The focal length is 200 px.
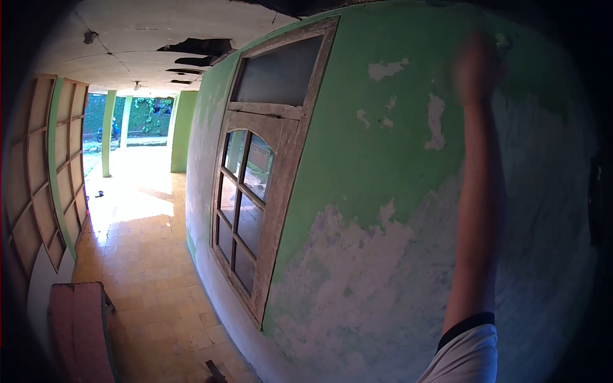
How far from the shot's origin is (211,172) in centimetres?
125.8

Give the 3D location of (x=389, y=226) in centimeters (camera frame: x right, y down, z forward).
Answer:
(18.1, 5.4, 39.2)

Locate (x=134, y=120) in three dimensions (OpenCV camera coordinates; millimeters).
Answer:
(-9910, -4688, 7391)

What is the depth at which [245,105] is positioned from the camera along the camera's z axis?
0.84 meters

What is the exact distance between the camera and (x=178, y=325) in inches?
53.09

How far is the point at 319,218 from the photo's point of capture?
0.54m

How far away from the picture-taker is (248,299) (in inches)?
39.14

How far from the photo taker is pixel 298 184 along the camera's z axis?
1.955 feet

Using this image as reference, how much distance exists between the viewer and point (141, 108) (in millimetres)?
7419

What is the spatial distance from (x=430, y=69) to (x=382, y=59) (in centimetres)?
12.1

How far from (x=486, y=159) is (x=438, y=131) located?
139 mm

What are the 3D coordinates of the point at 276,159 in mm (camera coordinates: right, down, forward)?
(-98, -146, 677)

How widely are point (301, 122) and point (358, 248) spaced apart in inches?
15.69

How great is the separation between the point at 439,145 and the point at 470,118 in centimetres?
11.4

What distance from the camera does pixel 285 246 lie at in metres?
0.66

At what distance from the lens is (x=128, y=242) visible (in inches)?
76.76
